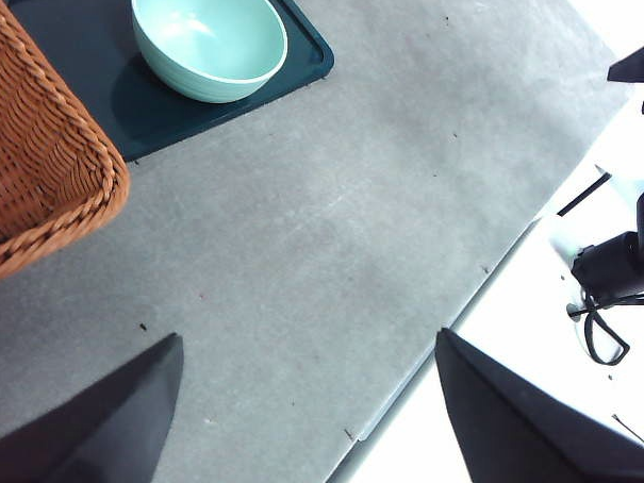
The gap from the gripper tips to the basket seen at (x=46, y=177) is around 256 mm.
